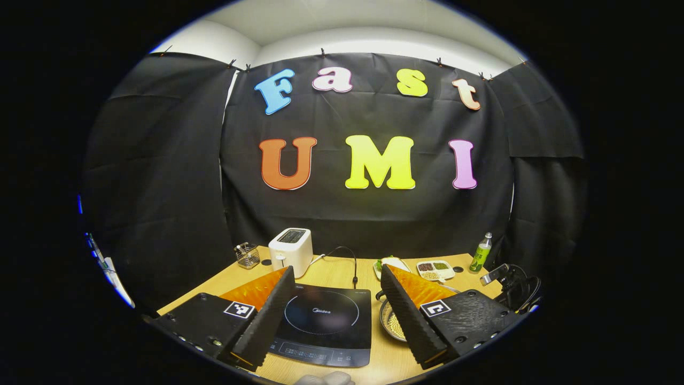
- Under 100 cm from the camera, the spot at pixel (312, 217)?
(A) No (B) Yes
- B
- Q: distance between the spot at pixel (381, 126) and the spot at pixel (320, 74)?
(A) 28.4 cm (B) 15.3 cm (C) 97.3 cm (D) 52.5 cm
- D
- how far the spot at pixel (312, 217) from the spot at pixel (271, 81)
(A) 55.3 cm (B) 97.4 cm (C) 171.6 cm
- B
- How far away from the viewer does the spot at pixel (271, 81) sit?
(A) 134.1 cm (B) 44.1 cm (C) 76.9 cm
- C
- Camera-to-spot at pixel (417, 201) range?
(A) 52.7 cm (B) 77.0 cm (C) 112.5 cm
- B
